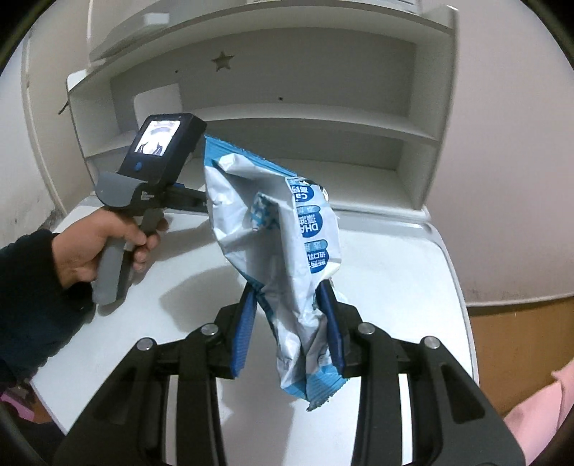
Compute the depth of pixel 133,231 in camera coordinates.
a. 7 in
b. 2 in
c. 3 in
a. 7 in

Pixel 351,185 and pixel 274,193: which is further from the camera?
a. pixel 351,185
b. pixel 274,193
a. pixel 351,185

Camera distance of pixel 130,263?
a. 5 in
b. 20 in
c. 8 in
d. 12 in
c. 8 in

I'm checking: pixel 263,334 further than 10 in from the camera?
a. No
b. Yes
a. No

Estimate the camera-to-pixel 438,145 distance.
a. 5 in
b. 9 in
b. 9 in

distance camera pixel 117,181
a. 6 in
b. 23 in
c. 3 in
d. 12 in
a. 6 in

